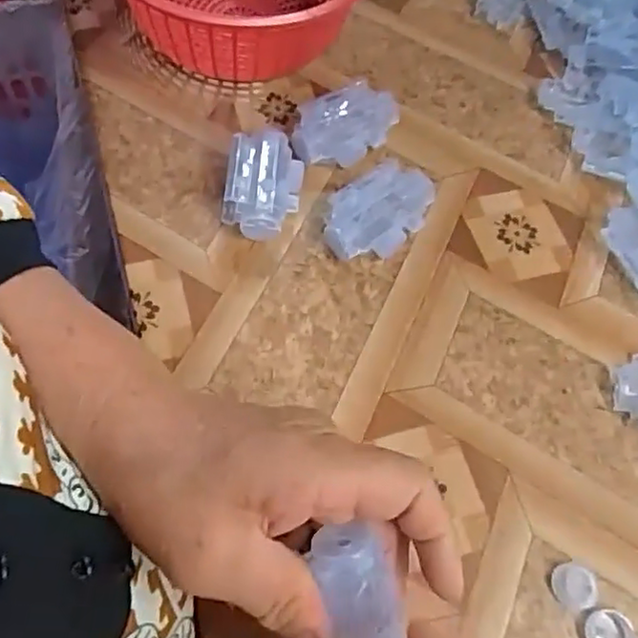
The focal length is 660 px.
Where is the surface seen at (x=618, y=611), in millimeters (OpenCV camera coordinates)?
(139, 133, 326)

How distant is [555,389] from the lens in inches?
14.66

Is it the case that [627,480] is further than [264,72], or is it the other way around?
[264,72]

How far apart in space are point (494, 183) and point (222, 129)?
185 millimetres

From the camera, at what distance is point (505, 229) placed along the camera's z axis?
0.414 meters

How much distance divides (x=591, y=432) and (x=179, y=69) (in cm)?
34.9

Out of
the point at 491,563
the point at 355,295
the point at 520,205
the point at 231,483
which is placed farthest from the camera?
the point at 520,205

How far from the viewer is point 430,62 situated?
0.473 meters

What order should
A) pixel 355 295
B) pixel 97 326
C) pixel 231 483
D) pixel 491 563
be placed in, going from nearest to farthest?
pixel 231 483 → pixel 97 326 → pixel 491 563 → pixel 355 295

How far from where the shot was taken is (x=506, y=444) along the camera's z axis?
1.174ft

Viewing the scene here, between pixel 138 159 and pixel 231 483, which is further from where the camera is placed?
pixel 138 159

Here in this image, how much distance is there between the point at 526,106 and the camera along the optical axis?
46.4cm

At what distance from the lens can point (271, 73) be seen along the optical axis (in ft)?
1.442

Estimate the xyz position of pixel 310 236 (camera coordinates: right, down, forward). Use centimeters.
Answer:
(-0.5, -5.3, 39.9)

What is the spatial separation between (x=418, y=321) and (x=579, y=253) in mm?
117

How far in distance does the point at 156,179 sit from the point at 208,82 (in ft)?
0.290

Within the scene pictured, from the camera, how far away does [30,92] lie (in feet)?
3.149

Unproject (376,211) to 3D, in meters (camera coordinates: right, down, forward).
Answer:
(0.033, -0.065, 0.381)

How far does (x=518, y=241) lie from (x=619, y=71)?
164 mm

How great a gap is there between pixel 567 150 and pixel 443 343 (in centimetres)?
17.7

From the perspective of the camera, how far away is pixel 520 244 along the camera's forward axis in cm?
41.1

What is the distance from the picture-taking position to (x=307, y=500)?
0.234m

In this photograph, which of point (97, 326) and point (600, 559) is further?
point (600, 559)
